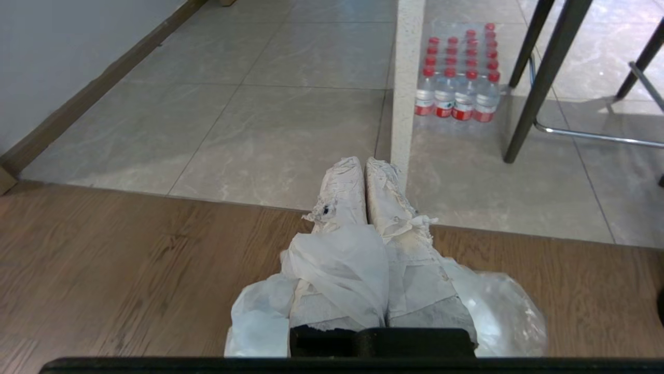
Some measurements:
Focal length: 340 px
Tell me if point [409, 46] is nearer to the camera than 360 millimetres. Nope
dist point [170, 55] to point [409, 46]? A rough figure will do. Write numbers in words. One thousand five hundred fifteen millimetres
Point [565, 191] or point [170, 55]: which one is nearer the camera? Point [565, 191]
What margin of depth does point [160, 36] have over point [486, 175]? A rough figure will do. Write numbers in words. Seven hundred seventy-eight millimetres
